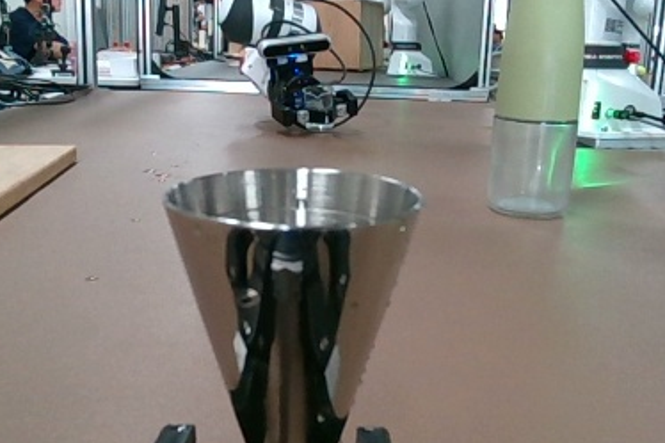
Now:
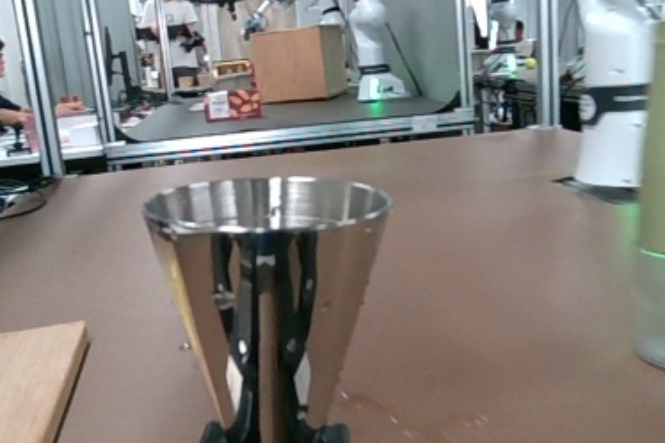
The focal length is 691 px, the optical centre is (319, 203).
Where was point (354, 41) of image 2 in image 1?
[392, 19]
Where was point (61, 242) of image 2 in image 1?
[77, 119]
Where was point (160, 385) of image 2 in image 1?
[121, 182]
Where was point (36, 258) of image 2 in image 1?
[53, 124]
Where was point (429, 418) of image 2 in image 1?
hidden
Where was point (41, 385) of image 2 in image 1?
[31, 164]
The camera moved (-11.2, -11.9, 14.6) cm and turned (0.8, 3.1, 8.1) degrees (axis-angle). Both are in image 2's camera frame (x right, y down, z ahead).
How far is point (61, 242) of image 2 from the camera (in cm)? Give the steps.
In image 1: (77, 119)
Lens distortion: small
Corrected for the turn = (77, 119) rotated by (-0.8, -3.1, -8.1) degrees = (26, 165)
Disparity in y = 165 - 242 = -77 px
Pixels from centre = 165 - 203 = -38 px
Depth = (focal length * move down - pixels from centre * move ahead) / disparity = (691 * (-11.9) - (-38) * 14.6) / (-77) = (-8222.9 - (-554.8)) / (-77) = -7668.1 / (-77) = 99.6 cm
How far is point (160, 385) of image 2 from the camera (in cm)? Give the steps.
In image 1: (121, 182)
Lens distortion: small
Corrected for the turn = (121, 182) rotated by (-0.8, -3.1, -8.1) degrees = (80, 223)
Disparity in y = 223 - 385 = -162 px
Pixels from centre = 223 - 203 = 20 px
Depth = (focal length * move down - pixels from centre * move ahead) / disparity = (691 * (-11.9) - 20 * 14.6) / (-162) = (-8222.9 - 292) / (-162) = -8514.9 / (-162) = 52.6 cm
